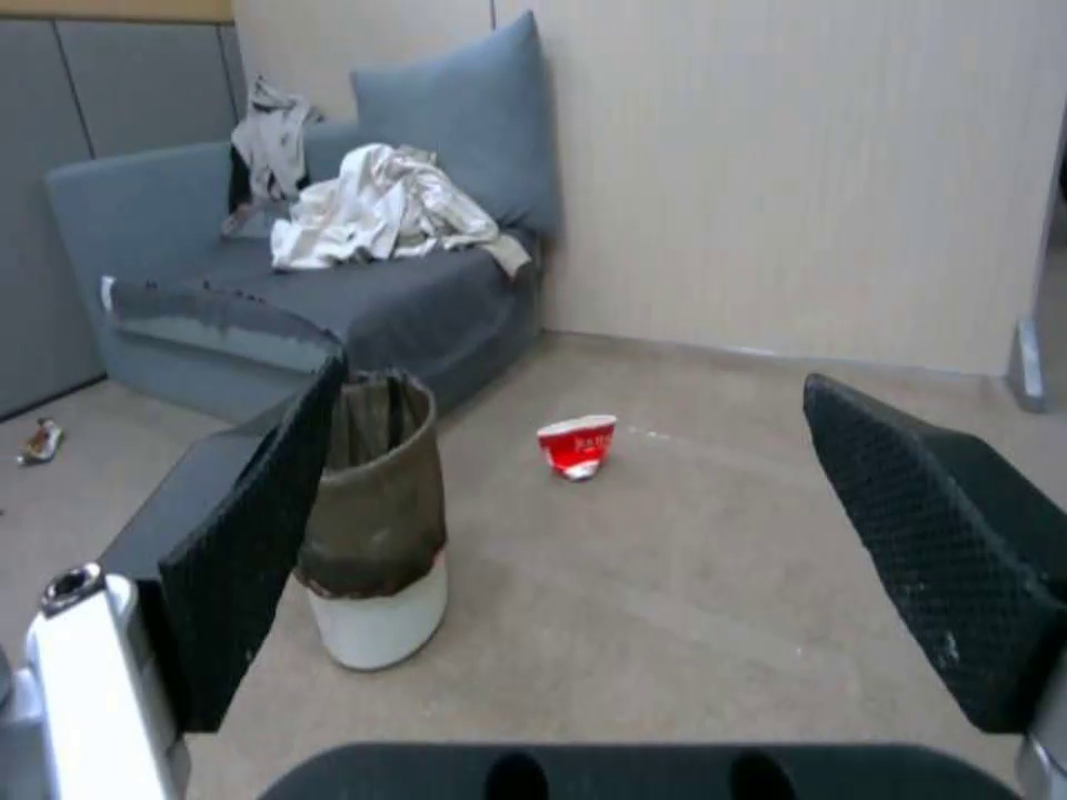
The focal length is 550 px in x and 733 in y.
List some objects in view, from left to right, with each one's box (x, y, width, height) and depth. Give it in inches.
blue-gray sofa: [47, 13, 511, 408]; 50.4 in
white cloth: [231, 76, 90, 125]; 74.1 in
white cloth: [271, 143, 259, 134]; 55.2 in
white trash can: [296, 372, 152, 298]; 27.1 in
blue-gray cushion: [351, 12, 208, 225]; 56.9 in
red crumpled paper cup: [537, 414, 80, 67]; 41.7 in

